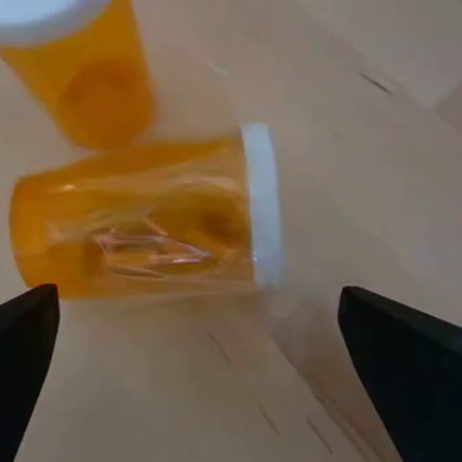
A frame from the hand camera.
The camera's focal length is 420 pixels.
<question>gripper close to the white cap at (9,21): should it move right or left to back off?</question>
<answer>Right</answer>
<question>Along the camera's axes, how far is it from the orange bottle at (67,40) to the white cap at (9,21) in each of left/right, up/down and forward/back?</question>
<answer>Left 1.1 cm, up 0.1 cm, back 0.7 cm</answer>
